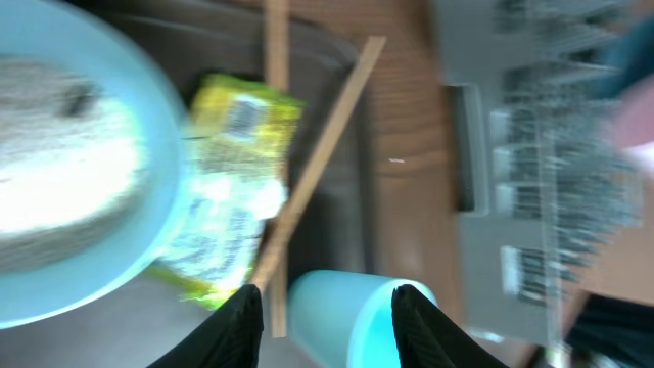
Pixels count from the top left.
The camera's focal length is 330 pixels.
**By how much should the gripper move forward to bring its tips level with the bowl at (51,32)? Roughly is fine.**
The bowl at (51,32): 0.08 m.

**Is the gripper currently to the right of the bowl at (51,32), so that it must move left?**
yes

